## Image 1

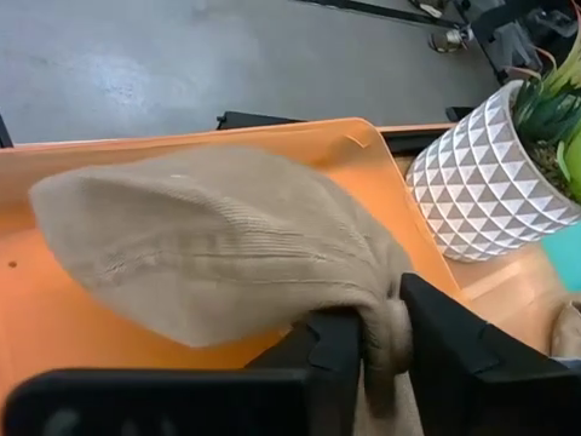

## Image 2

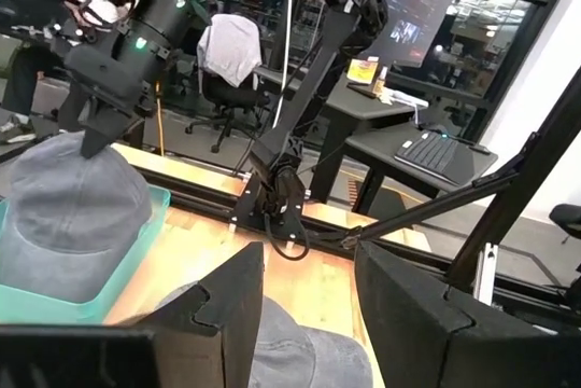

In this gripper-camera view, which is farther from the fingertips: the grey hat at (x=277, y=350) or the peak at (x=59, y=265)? the peak
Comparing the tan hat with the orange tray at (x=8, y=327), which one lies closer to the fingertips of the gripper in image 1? the tan hat
